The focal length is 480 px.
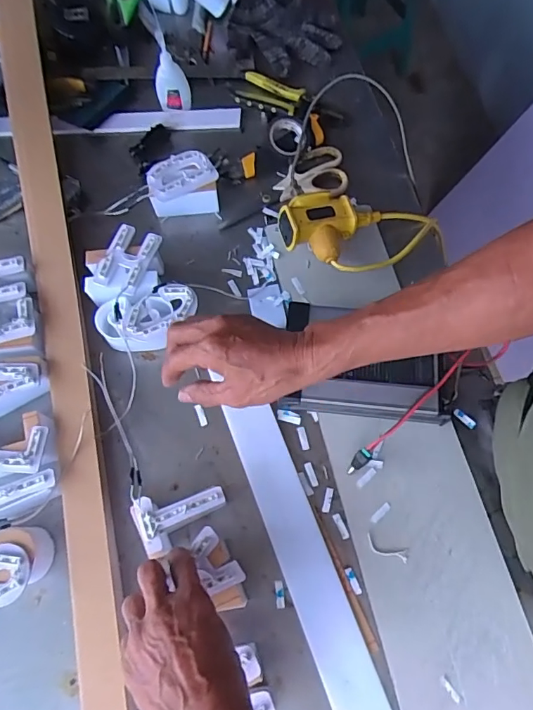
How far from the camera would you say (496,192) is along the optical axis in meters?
1.434

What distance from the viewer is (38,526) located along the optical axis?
49.2cm

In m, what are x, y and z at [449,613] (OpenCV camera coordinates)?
(0.175, 0.247, 0.460)

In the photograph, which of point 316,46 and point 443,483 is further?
point 316,46

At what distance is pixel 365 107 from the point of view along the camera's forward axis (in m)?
0.695

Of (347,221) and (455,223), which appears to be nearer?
(347,221)

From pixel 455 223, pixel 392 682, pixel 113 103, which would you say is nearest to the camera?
pixel 392 682

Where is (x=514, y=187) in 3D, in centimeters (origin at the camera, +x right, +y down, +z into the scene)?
(73.1, -49.5, 141.8)

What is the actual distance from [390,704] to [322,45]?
83.0 centimetres

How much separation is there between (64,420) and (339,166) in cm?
47.1

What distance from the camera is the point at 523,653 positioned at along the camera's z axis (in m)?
0.448

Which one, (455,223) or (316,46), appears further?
(455,223)

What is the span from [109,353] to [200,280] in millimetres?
140

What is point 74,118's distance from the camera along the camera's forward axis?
0.670 metres

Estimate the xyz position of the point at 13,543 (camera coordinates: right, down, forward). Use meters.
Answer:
(-0.238, 0.178, 0.452)

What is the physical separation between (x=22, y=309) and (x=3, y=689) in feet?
1.225

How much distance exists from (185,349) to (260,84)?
0.471 m

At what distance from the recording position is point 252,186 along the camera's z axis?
0.643 meters

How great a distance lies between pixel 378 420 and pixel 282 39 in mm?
587

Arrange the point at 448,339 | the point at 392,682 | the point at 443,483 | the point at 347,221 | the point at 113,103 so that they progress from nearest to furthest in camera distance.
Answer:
the point at 448,339
the point at 392,682
the point at 443,483
the point at 347,221
the point at 113,103

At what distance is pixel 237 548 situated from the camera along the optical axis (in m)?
0.490

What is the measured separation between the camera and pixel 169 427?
53.6 cm

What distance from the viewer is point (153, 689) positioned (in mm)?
330
